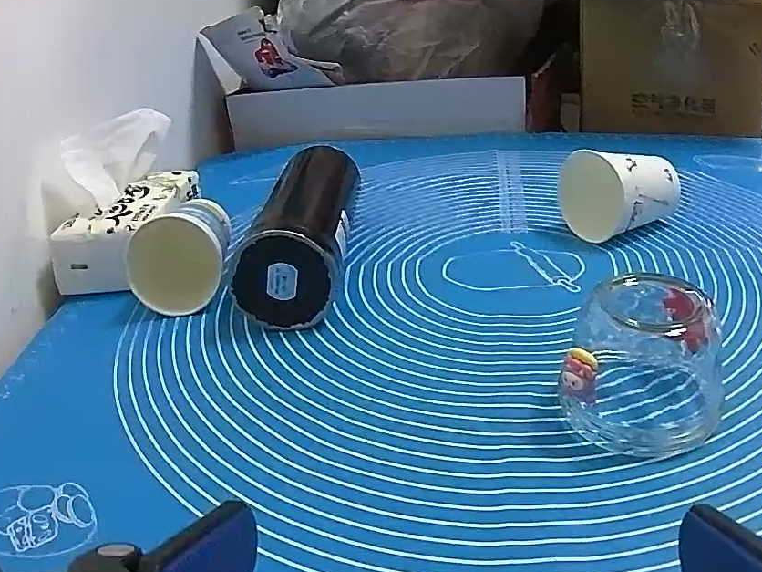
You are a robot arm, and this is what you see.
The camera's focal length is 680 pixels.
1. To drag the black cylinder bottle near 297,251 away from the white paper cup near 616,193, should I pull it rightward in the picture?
no
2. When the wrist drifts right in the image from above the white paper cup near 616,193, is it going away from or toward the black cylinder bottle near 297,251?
away from
